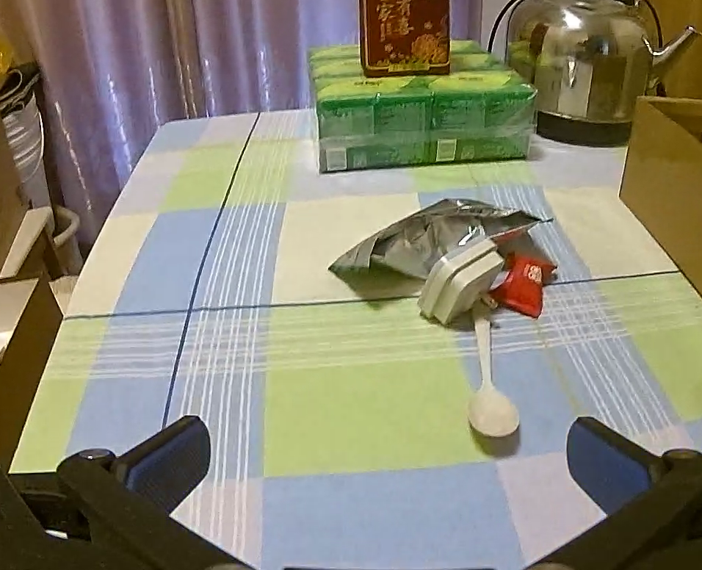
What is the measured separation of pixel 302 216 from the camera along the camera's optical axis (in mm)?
572

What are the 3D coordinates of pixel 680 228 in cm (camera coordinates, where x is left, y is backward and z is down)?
(-31.7, -45.9, -5.5)

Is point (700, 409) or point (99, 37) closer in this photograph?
point (700, 409)

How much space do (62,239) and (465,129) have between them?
132.4 cm

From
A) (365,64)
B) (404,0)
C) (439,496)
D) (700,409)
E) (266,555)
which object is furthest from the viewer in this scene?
(365,64)

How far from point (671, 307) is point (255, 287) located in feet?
1.227

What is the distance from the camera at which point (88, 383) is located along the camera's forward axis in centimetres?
39.3

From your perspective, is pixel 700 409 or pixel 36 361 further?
pixel 36 361

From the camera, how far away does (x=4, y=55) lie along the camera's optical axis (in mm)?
1240

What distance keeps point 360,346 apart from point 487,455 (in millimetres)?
135

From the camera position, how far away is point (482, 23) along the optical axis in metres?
1.444

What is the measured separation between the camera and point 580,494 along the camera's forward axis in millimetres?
299

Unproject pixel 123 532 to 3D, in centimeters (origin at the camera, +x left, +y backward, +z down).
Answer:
(3.4, -6.9, 3.6)

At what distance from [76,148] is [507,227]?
1565 millimetres

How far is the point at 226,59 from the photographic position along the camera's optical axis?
1.503 m

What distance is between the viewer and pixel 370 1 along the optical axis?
0.568m

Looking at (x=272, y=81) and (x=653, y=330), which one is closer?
(x=653, y=330)

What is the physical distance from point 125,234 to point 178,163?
0.164 m

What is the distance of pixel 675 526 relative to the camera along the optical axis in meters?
0.067

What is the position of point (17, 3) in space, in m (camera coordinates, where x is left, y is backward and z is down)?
(1.027, -1.275, -0.847)

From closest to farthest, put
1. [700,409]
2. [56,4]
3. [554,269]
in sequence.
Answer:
[700,409]
[554,269]
[56,4]

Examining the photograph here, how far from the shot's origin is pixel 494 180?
2.024 ft

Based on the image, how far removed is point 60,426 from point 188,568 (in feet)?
1.185
